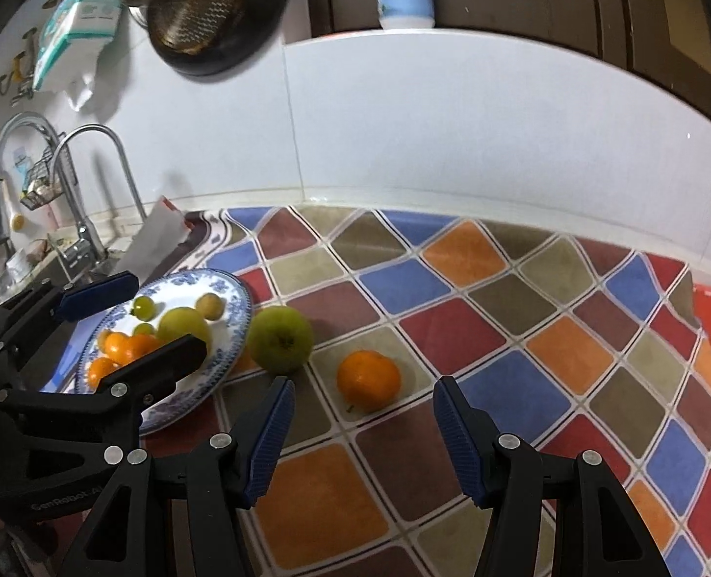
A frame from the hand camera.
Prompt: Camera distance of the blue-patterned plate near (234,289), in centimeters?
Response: about 29.3 cm

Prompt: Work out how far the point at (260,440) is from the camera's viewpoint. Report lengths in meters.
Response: about 0.077 m

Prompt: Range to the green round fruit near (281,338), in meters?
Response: about 0.200 m

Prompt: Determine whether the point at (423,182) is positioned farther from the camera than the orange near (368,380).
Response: yes

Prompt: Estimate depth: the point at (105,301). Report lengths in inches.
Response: about 5.3 in

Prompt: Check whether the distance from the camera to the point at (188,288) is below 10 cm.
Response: no

